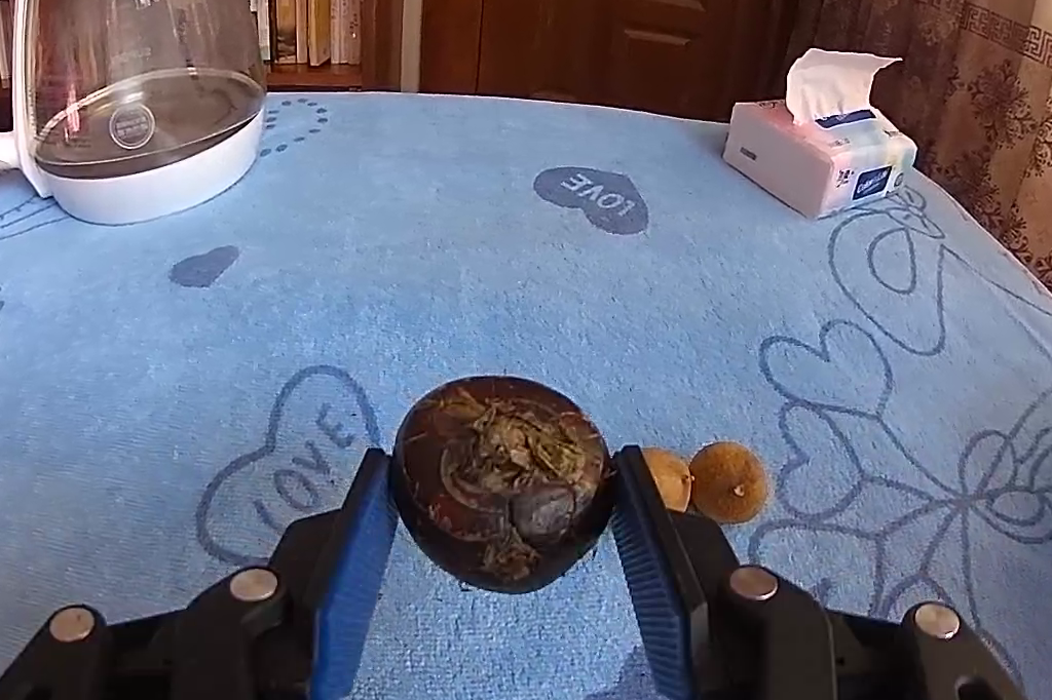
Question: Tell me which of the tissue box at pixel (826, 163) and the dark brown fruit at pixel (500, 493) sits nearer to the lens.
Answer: dark brown fruit

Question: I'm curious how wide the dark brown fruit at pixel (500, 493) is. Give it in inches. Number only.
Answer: 1.6

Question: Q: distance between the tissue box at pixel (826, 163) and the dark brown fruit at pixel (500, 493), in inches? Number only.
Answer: 13.2

